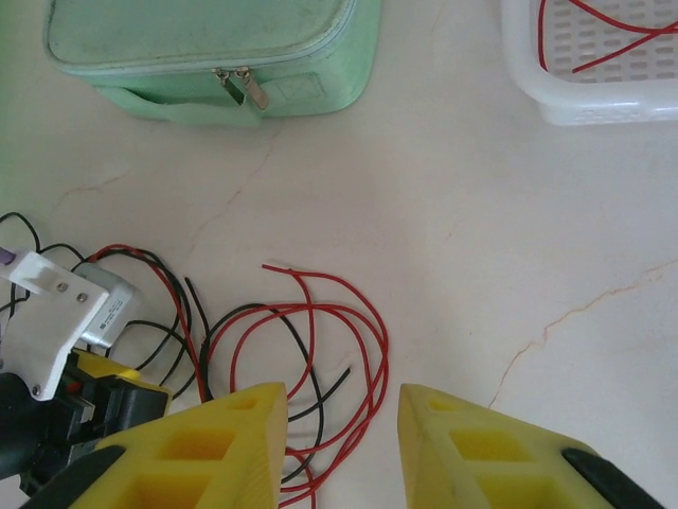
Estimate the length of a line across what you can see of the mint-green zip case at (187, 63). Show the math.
True size ~ 24.2 cm
Edge pixels: (54, 63), (371, 63)
Apparent size = 371 - 54 = 317 px
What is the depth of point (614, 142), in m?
0.29
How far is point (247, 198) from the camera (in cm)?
35.6
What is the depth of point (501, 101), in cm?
31.4
